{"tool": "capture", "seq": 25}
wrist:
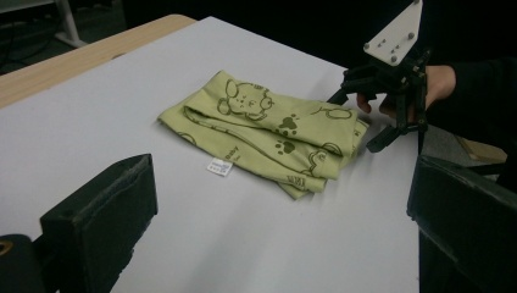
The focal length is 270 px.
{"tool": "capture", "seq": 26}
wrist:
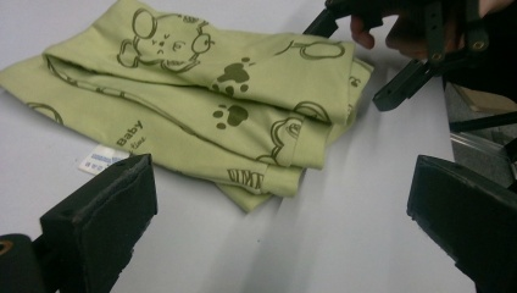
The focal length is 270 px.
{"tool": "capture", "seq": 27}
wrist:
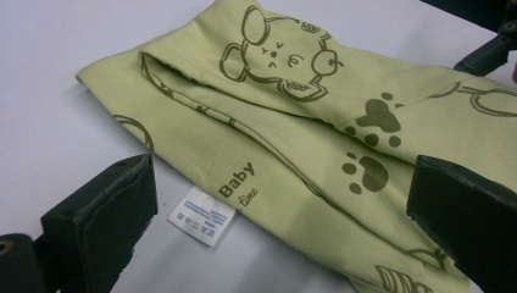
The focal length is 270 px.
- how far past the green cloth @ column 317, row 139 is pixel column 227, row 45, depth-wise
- 1 in
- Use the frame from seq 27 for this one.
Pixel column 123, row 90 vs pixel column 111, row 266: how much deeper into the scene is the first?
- 3 in
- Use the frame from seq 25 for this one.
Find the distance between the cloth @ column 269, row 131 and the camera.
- 14 in
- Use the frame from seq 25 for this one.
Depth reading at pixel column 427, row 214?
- 3 in
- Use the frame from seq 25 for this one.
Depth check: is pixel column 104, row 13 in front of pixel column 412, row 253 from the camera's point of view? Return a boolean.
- false
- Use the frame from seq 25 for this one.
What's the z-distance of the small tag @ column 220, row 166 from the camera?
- 12 in
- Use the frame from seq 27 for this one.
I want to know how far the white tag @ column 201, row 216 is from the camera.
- 5 in
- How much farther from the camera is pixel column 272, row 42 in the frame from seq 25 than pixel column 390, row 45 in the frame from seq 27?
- 13 in
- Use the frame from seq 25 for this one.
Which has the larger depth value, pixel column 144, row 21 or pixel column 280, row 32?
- pixel column 144, row 21
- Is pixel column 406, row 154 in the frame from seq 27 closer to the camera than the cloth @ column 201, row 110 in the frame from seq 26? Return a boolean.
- true
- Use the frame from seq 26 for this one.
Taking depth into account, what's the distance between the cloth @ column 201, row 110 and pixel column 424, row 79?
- 6 in
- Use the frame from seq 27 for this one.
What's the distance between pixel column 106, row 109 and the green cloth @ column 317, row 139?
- 5 in
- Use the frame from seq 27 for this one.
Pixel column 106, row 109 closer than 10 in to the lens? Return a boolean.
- true
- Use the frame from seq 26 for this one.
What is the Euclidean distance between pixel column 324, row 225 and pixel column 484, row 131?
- 60 in
